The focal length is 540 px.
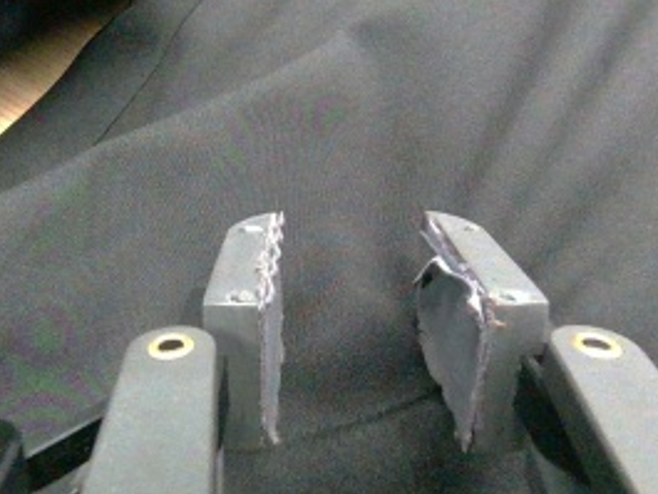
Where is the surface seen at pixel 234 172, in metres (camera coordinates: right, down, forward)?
(-0.026, -0.021, 0.148)

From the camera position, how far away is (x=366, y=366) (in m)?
0.119

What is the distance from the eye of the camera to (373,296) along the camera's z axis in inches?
5.06

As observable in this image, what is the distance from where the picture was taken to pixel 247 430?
7.5cm

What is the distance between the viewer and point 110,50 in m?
0.168

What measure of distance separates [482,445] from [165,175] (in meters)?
0.106

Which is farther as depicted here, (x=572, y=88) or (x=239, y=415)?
(x=572, y=88)

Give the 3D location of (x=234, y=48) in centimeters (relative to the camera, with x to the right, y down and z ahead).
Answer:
(-3.0, -6.3, 16.7)

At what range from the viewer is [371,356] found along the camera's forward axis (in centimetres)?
12.0

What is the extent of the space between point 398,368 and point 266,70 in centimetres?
9.8

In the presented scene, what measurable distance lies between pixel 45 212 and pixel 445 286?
0.106 metres

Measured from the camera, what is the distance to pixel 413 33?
16.7 centimetres

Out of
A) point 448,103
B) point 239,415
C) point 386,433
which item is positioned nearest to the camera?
point 239,415

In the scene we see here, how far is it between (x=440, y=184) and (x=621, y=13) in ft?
0.303

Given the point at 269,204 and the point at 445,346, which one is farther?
the point at 269,204

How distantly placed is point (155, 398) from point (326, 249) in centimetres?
8.4

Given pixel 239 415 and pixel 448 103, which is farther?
pixel 448 103

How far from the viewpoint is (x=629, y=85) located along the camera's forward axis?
6.59 inches

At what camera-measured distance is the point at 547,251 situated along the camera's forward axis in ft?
0.464

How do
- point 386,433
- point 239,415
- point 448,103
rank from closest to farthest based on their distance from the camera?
point 239,415 → point 386,433 → point 448,103

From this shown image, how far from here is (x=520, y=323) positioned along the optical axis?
0.237 ft

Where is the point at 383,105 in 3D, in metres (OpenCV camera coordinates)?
(0.016, -0.042, 0.159)
